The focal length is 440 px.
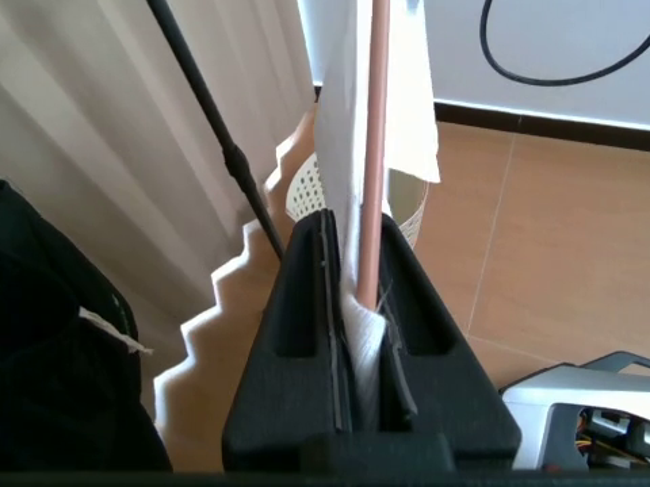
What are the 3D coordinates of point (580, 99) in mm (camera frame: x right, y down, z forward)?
(761, -432, 1310)

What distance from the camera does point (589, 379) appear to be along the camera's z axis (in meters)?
0.926

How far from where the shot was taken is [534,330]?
1.199m

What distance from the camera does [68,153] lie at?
2.634 feet

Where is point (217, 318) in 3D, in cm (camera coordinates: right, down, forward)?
(-35.3, 24.4, 140.8)

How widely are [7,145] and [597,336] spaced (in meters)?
1.385

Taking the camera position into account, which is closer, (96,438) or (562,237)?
(96,438)

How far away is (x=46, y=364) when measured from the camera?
1.154 ft

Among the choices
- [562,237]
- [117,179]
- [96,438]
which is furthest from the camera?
[562,237]

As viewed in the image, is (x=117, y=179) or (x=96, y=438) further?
(x=117, y=179)

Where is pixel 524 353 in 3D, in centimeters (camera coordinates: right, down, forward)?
(53.3, 29.5, 117.4)

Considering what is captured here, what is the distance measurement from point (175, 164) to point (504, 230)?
98.7cm

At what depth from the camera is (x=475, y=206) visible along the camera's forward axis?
142.5 centimetres

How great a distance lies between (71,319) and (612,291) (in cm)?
130.6

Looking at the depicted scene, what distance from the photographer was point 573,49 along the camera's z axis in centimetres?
118.6

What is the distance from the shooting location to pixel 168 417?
4.206ft

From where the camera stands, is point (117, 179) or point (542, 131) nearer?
point (117, 179)

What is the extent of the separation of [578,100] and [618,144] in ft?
0.685

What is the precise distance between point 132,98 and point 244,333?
767mm

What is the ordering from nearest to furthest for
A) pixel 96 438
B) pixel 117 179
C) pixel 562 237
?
pixel 96 438 → pixel 117 179 → pixel 562 237

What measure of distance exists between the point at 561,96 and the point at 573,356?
766mm

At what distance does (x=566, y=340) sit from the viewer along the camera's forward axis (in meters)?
1.169

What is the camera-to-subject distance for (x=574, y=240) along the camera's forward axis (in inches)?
51.10
